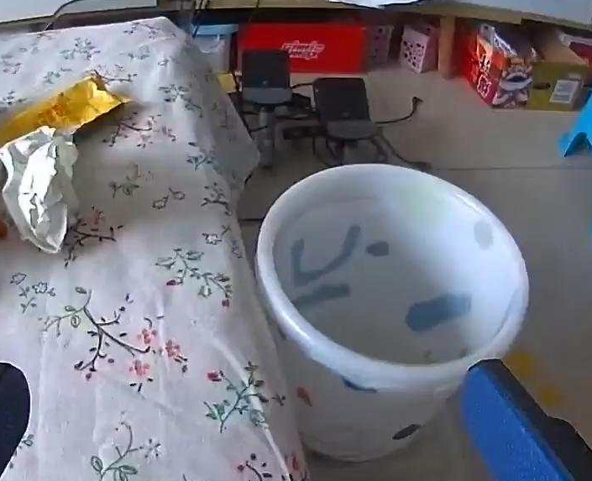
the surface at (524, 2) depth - 1.015 m
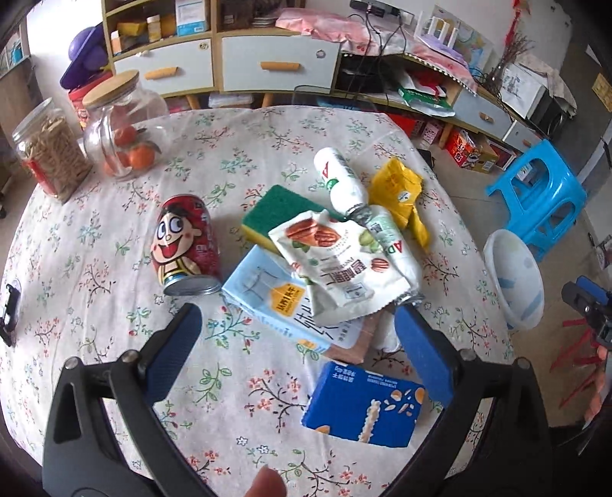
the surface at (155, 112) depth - 0.239 m
